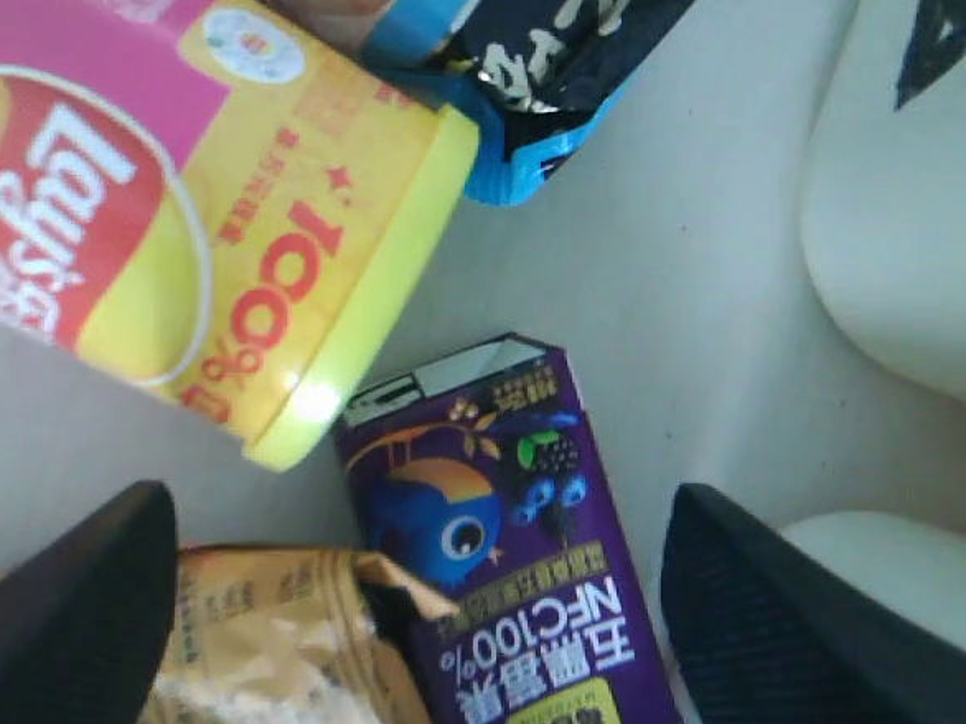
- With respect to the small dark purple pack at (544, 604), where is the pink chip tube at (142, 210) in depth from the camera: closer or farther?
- closer
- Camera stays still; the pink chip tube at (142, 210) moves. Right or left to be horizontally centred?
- right
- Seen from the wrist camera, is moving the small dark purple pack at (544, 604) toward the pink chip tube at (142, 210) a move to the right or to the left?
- left
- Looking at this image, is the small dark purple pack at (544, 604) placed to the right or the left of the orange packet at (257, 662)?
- right
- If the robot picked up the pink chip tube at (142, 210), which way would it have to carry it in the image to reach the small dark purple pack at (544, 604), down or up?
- down
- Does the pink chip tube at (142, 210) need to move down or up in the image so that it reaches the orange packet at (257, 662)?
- down
